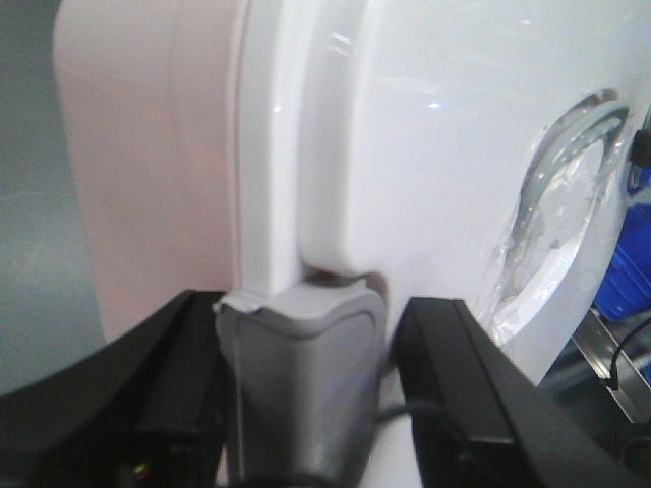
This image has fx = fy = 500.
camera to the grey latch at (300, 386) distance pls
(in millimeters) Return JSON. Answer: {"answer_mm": 89}
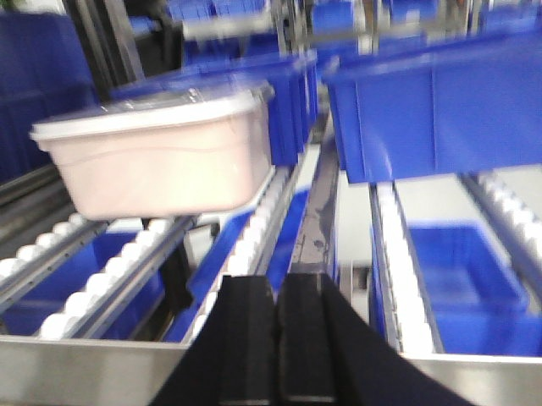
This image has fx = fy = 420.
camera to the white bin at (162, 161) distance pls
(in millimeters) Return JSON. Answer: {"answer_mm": 516}
